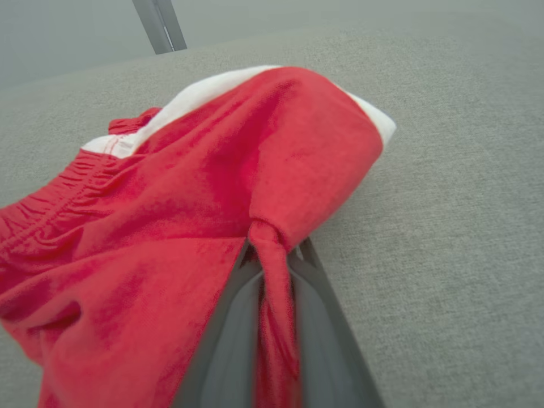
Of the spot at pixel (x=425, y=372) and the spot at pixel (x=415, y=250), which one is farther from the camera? spot at pixel (x=415, y=250)
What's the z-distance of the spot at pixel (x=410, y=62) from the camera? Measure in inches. 9.4
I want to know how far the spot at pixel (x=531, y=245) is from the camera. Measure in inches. 5.1
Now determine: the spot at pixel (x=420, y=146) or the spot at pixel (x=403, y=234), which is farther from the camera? spot at pixel (x=420, y=146)
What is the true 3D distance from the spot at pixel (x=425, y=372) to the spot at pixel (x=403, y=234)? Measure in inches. 2.3
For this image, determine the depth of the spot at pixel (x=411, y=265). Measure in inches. 5.1
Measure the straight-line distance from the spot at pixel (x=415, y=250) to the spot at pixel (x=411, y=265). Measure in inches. 0.3
